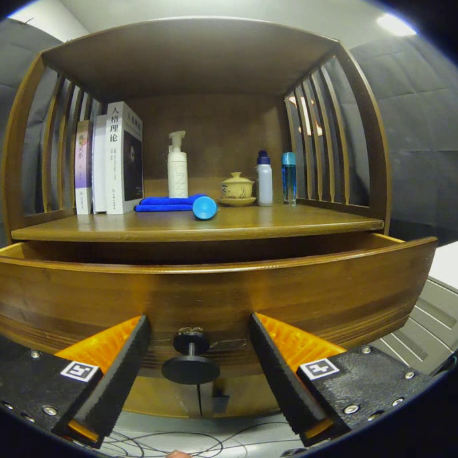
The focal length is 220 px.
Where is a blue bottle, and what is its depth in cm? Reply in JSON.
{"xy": [289, 178], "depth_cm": 47.6}
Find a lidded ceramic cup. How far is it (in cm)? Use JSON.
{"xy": [237, 188], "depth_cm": 45.2}
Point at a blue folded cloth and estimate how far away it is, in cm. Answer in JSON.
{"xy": [165, 204], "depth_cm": 42.6}
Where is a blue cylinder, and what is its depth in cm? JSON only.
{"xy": [204, 207], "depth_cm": 28.4}
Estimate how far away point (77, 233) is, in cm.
23.9
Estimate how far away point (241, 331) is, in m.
0.146
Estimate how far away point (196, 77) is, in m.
0.419
